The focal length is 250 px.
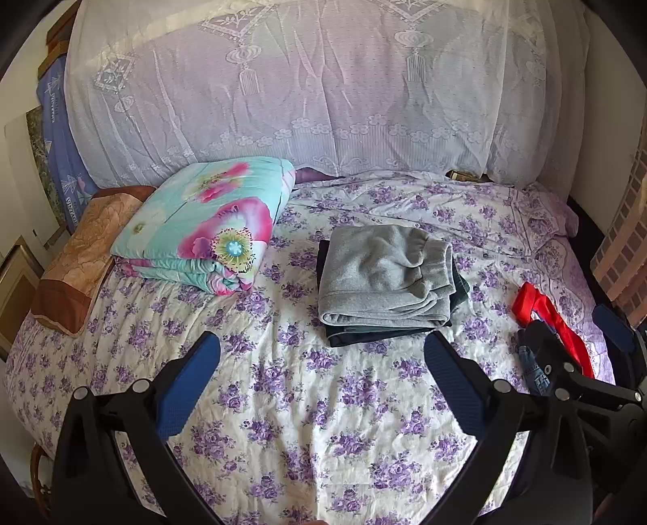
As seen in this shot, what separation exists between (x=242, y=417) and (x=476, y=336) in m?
0.468

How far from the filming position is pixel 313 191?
2.414 feet

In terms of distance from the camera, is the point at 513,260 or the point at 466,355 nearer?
the point at 466,355

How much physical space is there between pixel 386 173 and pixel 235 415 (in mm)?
693

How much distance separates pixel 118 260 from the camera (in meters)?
0.520

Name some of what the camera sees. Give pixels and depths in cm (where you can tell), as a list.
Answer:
- floral sheet [323,423]: 33.1 cm
- folded floral quilt [201,222]: 49.7 cm
- red garment [554,323]
- orange pillow [81,258]

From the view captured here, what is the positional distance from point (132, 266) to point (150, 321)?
0.606ft

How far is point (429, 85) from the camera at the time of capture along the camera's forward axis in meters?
0.467

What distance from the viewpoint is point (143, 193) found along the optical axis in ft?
2.281

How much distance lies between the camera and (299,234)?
2.099 feet

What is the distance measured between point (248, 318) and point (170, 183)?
52.5 cm

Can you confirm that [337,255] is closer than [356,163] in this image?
Yes

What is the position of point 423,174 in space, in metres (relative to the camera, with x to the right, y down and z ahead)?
(0.293, -0.260, 0.633)

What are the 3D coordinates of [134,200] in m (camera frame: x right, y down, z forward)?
(-0.650, -0.224, 0.658)

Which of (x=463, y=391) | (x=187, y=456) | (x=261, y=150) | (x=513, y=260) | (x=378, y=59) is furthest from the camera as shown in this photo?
(x=261, y=150)

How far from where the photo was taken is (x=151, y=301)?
0.471 metres

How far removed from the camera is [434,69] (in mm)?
432

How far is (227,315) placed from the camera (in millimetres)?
456
